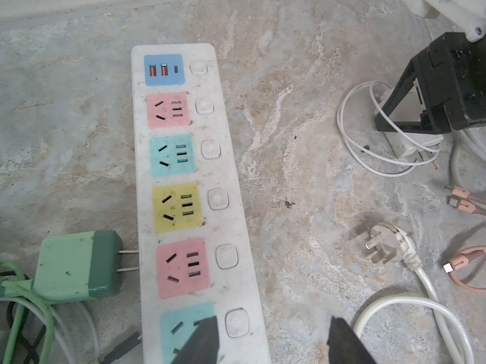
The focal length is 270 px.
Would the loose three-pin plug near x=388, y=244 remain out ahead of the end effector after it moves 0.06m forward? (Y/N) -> Y
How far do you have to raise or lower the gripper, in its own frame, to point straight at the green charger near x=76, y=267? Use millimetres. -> 43 down
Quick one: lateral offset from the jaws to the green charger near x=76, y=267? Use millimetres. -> 130 to the left
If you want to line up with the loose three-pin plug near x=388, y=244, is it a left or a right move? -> right
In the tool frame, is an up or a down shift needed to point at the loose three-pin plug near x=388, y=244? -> down
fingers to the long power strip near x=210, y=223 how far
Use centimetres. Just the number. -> 12.1
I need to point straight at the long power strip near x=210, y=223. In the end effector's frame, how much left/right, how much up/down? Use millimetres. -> 46 to the left, 33 down
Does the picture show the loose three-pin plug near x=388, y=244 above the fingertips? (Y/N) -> Y
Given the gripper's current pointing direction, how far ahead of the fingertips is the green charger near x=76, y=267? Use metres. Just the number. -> 0.076
